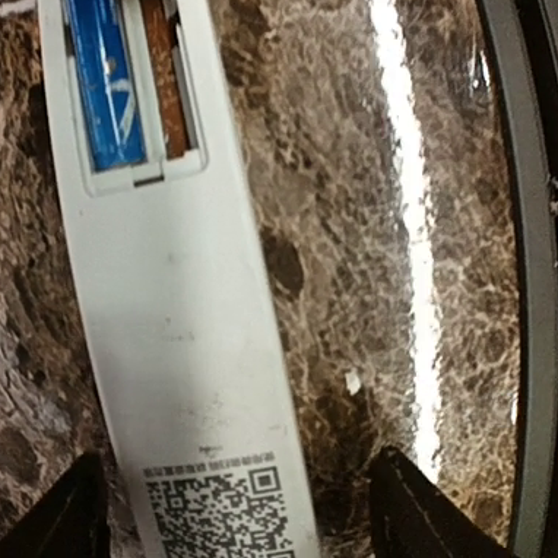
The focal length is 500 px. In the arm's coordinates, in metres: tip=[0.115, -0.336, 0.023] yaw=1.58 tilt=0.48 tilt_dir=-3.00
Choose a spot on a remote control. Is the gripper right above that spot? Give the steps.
Remote control: at (190, 342)
Where the gripper would land: (241, 476)
Offset right in the image ≈ -0.009 m
Offset up in the image ≈ 0.030 m
Image right, in the arm's axes = (cos(yaw), sin(yaw)) = (cos(1.58), sin(1.58)) = (-0.009, 1.000)
Image up, in the arm's axes = (-sin(yaw), cos(yaw)) = (-1.000, -0.009)
Move = offset right × image right + offset up × image up = -0.009 × (-0.009, 1.000) + 0.030 × (-1.000, -0.009) = (-0.030, -0.009) m
Goal = tip + move = (0.115, -0.336) + (-0.030, -0.009) = (0.085, -0.345) m
Distance to move = √((-0.030)² + (-0.009)²) = 0.031 m
Lined up (within 0.02 m)? 0.031 ≥ 0.02, so no
